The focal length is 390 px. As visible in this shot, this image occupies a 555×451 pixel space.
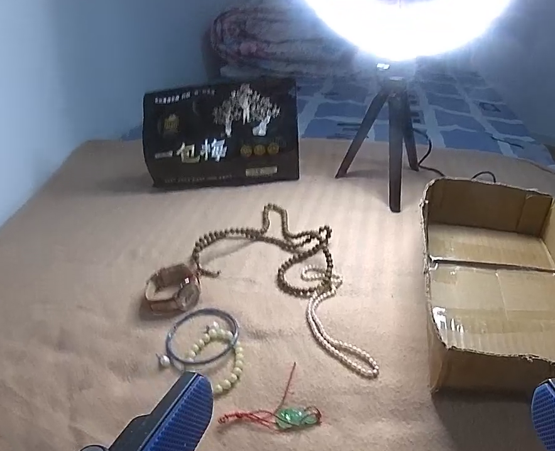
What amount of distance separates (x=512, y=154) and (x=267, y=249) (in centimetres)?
56.5

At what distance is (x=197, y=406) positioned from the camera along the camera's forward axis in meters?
0.100

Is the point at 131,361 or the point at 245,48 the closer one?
the point at 131,361

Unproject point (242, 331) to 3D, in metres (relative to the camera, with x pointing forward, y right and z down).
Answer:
(0.351, -0.035, 0.097)

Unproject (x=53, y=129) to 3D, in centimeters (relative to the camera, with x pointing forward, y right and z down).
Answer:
(70.2, -48.4, -20.8)

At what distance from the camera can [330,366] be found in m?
0.307

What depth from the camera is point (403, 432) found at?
24.7 cm

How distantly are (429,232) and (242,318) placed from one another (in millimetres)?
242

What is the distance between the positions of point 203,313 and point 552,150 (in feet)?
6.107

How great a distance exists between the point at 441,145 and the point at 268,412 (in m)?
0.625

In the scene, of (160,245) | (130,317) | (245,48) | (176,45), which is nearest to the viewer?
(130,317)

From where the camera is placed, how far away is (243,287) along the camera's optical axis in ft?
1.315

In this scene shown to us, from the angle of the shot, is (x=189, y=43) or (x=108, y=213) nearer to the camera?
(x=108, y=213)

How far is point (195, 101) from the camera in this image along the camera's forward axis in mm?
554

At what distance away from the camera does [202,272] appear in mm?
425

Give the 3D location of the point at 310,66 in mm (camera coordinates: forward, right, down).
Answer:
(1226, 90, -534)

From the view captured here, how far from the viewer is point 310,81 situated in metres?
1.174

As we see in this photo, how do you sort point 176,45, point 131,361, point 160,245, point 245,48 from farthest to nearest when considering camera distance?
point 245,48
point 176,45
point 160,245
point 131,361

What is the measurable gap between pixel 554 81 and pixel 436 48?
1541 millimetres

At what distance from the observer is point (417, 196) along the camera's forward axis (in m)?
0.530

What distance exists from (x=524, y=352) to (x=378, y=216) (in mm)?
264

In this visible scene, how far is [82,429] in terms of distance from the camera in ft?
0.895
